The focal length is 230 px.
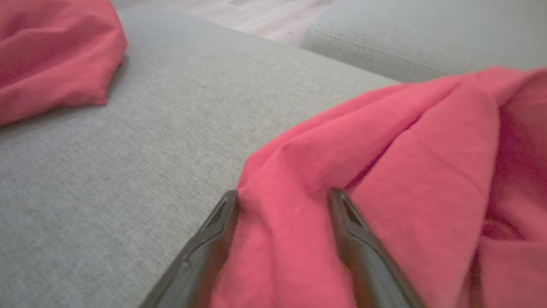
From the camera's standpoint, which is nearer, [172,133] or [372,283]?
[372,283]

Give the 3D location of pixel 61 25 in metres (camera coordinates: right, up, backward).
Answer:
(-0.154, 0.094, -0.174)

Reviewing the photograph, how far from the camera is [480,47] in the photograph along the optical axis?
0.340 m

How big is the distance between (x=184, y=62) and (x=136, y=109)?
76 mm

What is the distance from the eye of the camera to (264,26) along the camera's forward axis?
132.5cm

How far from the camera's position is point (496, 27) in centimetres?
37.1

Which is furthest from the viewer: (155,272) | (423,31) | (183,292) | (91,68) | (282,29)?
(282,29)

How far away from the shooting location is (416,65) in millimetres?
355

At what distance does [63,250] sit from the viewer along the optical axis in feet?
0.321

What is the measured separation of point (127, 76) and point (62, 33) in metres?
0.048

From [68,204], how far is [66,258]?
3.1 cm

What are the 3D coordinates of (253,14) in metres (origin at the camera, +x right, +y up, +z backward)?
(-0.120, 0.826, -1.456)

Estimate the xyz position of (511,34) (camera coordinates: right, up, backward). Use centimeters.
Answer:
(38.3, 19.5, -35.9)

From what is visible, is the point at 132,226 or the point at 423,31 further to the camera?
the point at 423,31

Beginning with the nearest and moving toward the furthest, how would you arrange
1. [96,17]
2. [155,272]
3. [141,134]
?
[155,272] → [141,134] → [96,17]

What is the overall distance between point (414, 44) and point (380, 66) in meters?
0.057

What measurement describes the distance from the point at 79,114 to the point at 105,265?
0.120 metres

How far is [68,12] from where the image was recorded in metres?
0.181

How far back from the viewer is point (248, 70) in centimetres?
21.3

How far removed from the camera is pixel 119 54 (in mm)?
191

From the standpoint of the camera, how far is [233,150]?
5.44 inches

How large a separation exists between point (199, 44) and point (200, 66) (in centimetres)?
5.5

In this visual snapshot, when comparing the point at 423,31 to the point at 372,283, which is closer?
the point at 372,283
